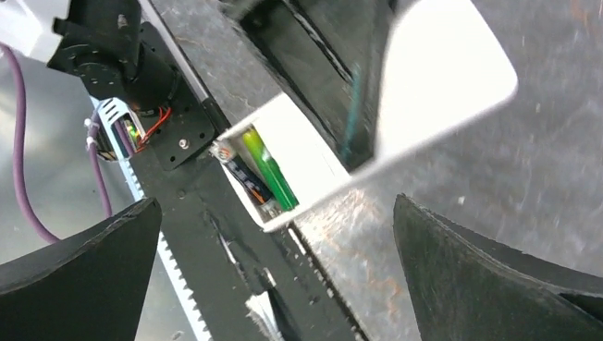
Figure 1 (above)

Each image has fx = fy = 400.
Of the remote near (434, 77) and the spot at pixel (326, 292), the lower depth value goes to the remote near (434, 77).
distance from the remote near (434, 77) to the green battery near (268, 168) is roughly 84 mm
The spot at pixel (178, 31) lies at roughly 470 mm from the camera.
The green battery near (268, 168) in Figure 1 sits 194 mm from the camera.
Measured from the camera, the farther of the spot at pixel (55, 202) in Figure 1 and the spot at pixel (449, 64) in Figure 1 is the spot at pixel (55, 202) in Figure 1.
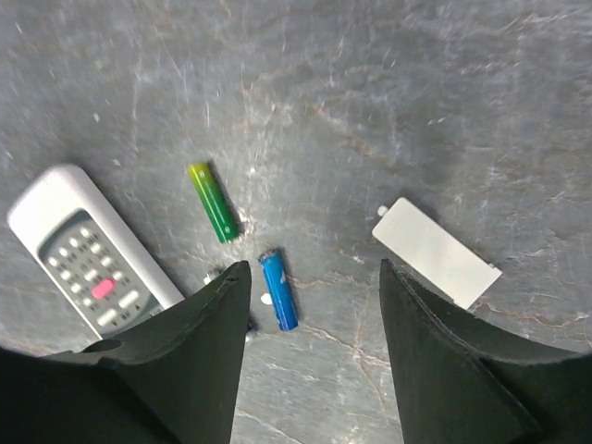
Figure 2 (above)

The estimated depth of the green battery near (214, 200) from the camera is 208 mm.
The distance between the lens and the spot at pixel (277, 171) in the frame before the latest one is 193 mm.
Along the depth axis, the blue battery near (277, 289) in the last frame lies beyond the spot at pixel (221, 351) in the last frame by 107 mm.
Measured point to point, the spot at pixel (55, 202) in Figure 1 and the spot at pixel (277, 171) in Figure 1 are 385 mm apart.
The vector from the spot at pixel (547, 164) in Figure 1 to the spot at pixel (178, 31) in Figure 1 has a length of 405 mm.
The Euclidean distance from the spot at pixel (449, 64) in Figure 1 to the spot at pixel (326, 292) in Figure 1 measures 233 mm.
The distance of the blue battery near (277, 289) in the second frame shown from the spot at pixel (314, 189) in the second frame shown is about 56 mm.
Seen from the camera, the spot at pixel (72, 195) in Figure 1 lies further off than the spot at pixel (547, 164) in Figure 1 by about 133 mm.
